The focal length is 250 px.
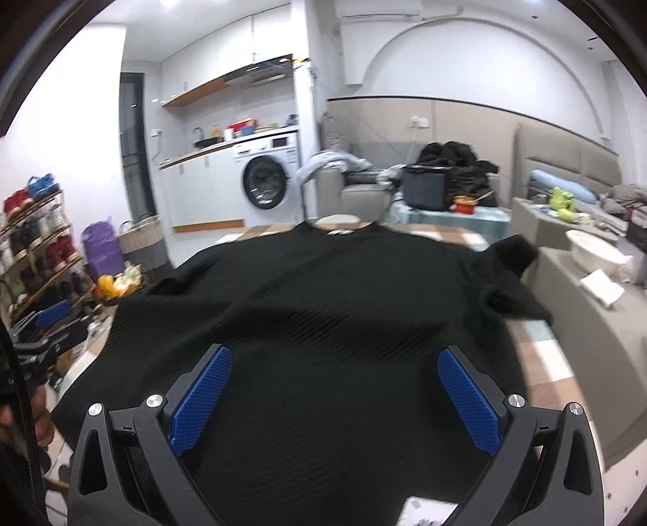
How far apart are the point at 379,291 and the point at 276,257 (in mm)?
245

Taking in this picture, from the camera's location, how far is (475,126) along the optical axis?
210.2 centimetres

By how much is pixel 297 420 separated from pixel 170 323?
0.812ft

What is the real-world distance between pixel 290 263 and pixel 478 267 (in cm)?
34.4

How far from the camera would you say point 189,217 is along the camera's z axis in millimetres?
2833

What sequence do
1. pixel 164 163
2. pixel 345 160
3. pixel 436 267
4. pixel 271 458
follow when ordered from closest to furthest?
pixel 271 458, pixel 436 267, pixel 345 160, pixel 164 163

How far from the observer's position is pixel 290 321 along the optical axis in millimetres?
295

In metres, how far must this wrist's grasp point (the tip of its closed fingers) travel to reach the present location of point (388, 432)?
0.113

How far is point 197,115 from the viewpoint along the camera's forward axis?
2.570 m

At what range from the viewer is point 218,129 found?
8.315ft

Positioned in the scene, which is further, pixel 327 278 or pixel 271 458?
pixel 327 278

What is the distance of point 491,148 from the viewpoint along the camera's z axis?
216.0 centimetres

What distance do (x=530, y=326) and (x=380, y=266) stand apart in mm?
277

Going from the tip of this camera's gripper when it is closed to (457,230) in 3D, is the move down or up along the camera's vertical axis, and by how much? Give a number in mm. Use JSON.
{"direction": "up", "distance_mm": 178}

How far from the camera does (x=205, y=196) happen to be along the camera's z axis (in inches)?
103.73

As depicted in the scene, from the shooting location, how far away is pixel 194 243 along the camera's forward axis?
2.358 metres

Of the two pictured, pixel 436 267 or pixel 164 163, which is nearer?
pixel 436 267

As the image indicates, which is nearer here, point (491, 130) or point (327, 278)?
point (327, 278)

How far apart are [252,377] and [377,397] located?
0.131 m

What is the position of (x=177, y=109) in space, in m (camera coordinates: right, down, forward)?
(-2.296, -2.526, 2.462)

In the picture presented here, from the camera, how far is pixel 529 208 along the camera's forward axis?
0.705 meters

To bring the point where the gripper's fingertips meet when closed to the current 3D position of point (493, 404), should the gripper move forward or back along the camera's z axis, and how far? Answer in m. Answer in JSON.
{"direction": "back", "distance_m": 0.057}

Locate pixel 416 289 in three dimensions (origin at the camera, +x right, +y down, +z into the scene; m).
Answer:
(0.123, 0.014, 0.353)

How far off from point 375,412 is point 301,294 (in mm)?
208

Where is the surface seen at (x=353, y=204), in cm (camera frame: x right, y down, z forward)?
(17.0, -62.1, 197.3)

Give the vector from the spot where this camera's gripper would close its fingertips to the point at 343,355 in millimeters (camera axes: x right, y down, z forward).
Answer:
(10, 45, 131)

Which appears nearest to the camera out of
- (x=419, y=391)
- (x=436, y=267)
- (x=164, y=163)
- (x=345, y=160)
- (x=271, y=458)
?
(x=271, y=458)
